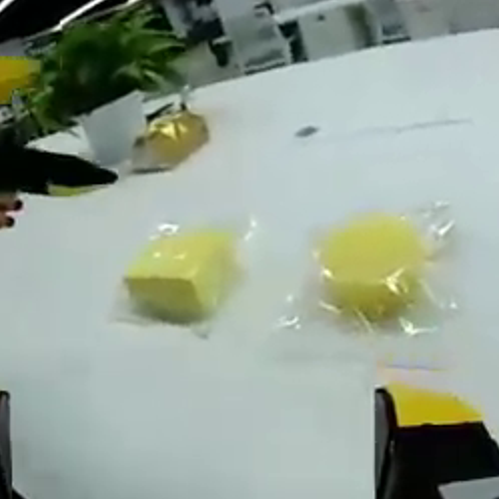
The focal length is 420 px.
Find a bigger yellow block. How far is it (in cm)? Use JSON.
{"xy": [181, 277], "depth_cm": 34.7}
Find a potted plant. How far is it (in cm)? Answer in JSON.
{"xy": [101, 67], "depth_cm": 82.7}
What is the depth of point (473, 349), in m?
0.209
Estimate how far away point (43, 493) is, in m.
0.235
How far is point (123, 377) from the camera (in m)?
0.321
